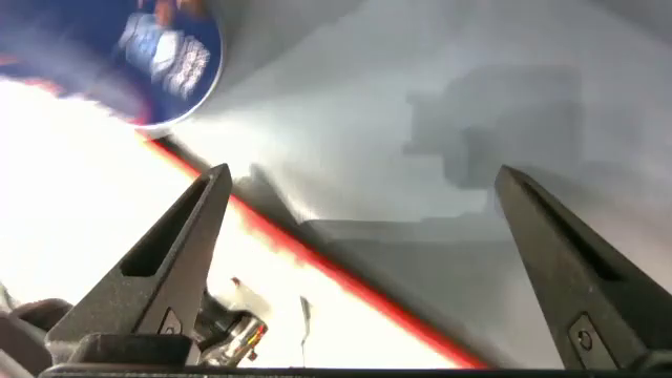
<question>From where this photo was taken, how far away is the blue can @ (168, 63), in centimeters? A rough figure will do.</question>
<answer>about 12 cm</answer>
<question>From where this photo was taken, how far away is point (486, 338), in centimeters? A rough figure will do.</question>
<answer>about 14 cm</answer>
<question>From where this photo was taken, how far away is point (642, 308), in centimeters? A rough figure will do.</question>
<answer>about 7 cm</answer>
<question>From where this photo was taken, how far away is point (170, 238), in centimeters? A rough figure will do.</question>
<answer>about 9 cm</answer>
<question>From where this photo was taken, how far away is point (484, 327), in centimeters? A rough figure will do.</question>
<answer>about 14 cm</answer>
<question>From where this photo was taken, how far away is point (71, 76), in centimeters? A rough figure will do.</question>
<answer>about 9 cm</answer>
